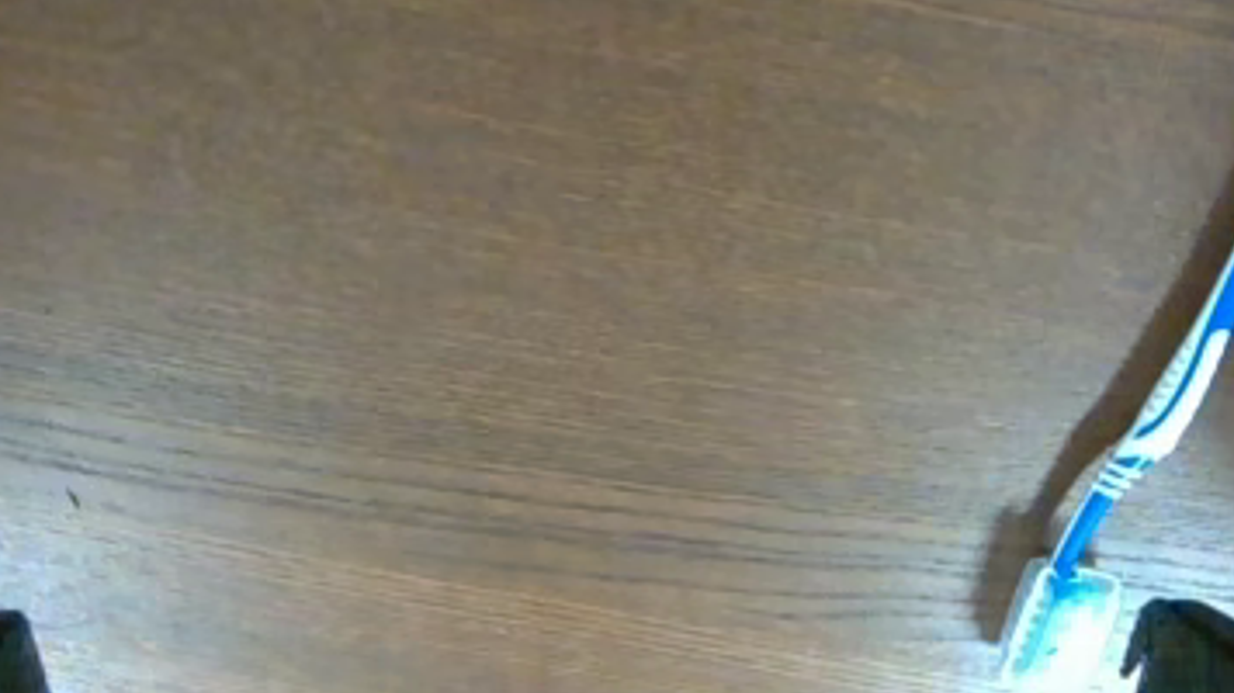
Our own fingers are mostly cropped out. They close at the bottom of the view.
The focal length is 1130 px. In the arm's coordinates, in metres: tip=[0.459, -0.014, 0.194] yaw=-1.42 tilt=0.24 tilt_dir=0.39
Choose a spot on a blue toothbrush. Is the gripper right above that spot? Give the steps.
Blue toothbrush: at (1065, 608)
Spot straight below the gripper: (644, 229)
Gap right in the picture: about 0.115 m
Gap up in the picture: about -0.098 m
Picture right, in the arm's axes = (cos(yaw), sin(yaw)) = (cos(-1.42), sin(-1.42)) = (0.150, -0.989)
Picture up, in the arm's axes = (-sin(yaw), cos(yaw)) = (0.989, 0.150)
Move = gap right * picture right + gap up * picture up = 0.115 * (0.150, -0.989) + (-0.098) * (0.989, 0.150) = (-0.080, -0.128) m
Target = tip + move = (0.459, -0.014) + (-0.080, -0.128) = (0.379, -0.142) m
Length of the move = sqrt((-0.080)^2 + (-0.128)^2) = 0.151 m
Lined up (within 0.02 m)? 0.151 >= 0.02, so no
